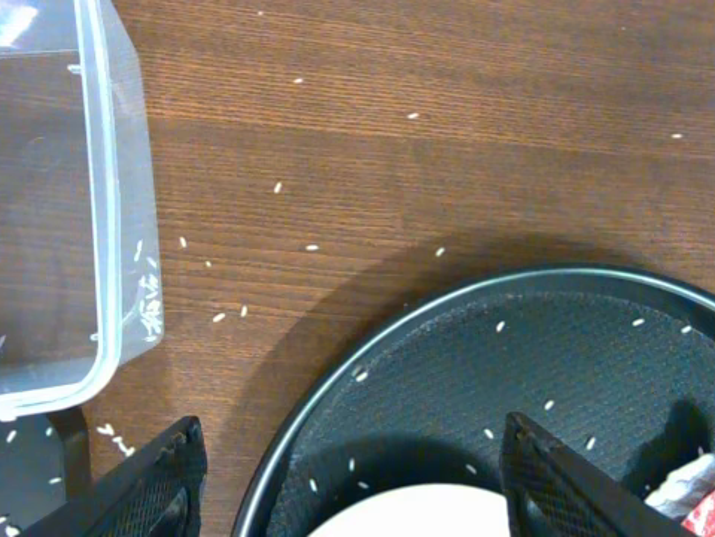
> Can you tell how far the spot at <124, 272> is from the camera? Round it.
16 cm.
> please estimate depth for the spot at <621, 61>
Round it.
29 cm.
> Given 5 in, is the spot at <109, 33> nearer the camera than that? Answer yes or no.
No.
